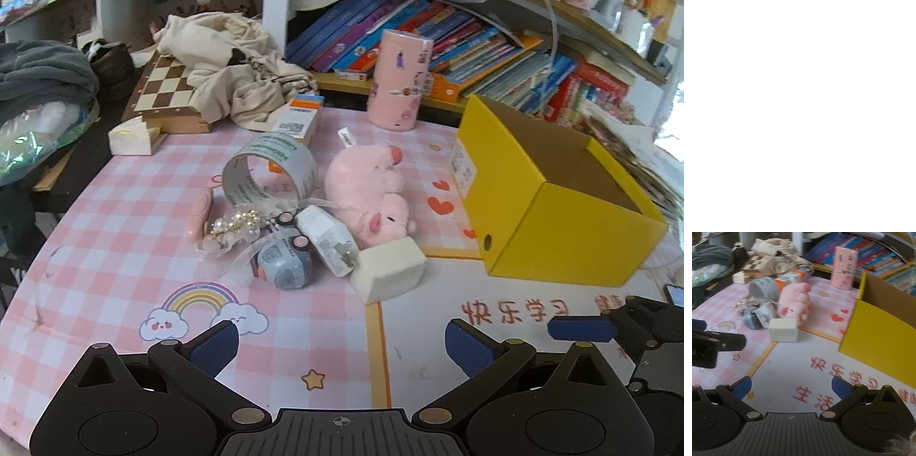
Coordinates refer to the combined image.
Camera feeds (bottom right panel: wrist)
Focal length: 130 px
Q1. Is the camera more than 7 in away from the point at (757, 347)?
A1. Yes

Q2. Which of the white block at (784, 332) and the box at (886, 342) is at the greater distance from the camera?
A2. The white block

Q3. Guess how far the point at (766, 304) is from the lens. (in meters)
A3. About 0.254 m

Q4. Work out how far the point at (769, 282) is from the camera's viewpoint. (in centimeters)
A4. About 28.2 cm

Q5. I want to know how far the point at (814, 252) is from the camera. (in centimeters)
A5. About 51.7 cm

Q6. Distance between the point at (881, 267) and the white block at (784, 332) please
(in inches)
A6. About 21.6 in

